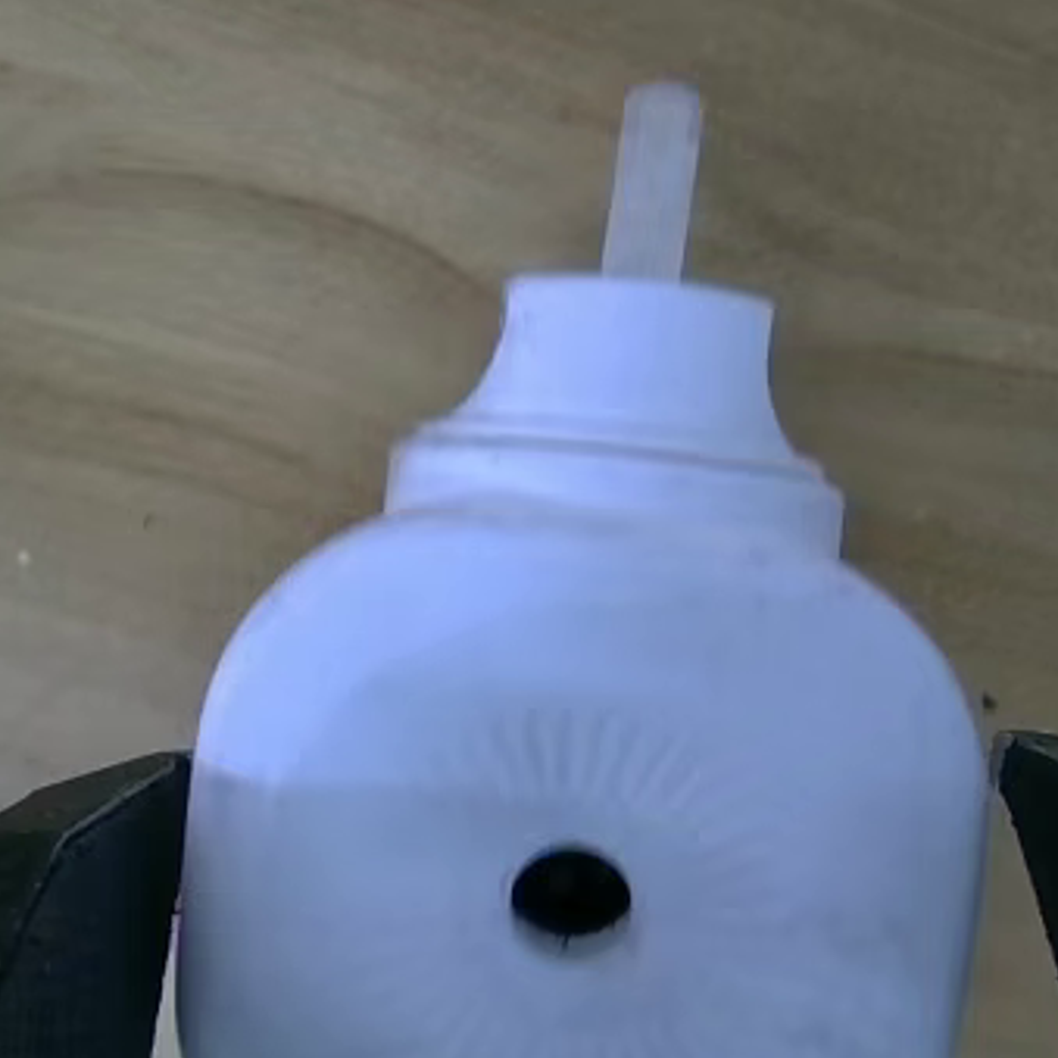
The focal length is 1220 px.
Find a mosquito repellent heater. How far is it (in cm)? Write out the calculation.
Pixel: (575, 925)
Edge pixels: (232, 644), (973, 727)
Size in pixels = √((973 − 232)² + (727 − 644)²) = 746 px
Real size ≈ 5.3 cm
Depth = focal length × real size / size in pixels = 1220 × 5.3 / 746 = 8.7 cm
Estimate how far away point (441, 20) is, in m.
0.107
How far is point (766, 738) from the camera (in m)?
0.082
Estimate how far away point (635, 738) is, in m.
0.083
